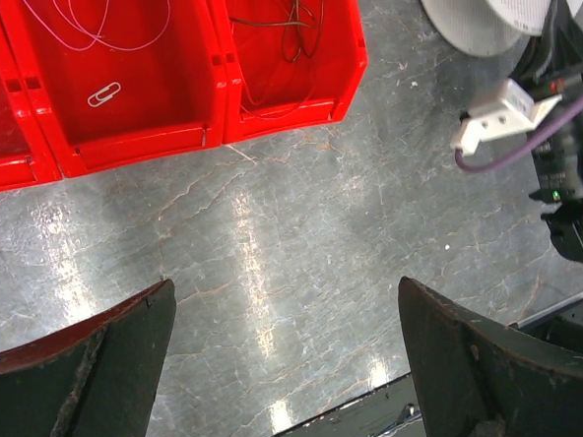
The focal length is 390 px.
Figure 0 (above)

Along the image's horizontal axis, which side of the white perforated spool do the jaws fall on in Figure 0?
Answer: Left.
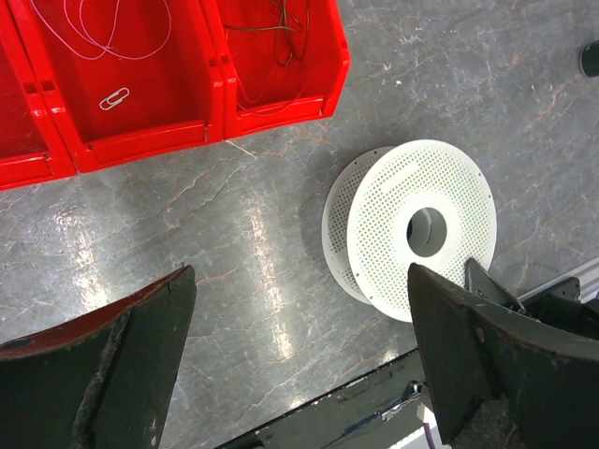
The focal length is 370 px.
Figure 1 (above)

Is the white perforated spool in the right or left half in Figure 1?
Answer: Right.
